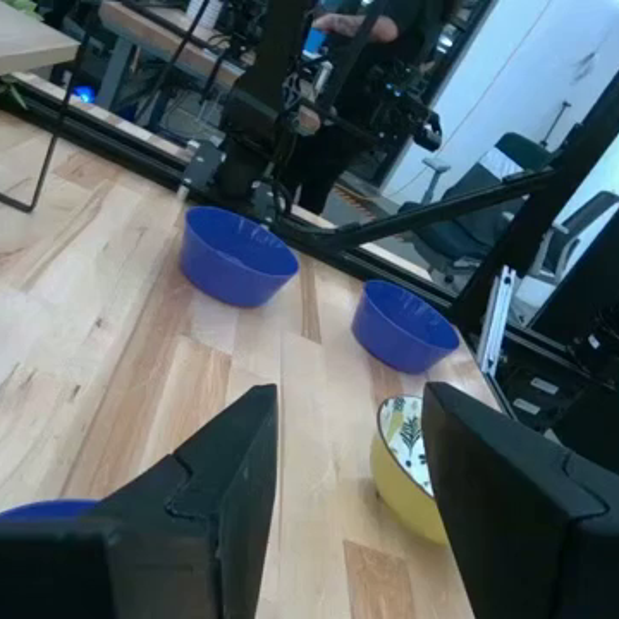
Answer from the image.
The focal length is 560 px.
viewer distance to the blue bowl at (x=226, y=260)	49 cm
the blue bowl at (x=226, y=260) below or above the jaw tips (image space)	above
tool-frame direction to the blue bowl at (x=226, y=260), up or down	down
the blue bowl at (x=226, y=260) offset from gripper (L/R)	8 cm to the left
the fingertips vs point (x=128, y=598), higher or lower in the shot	higher
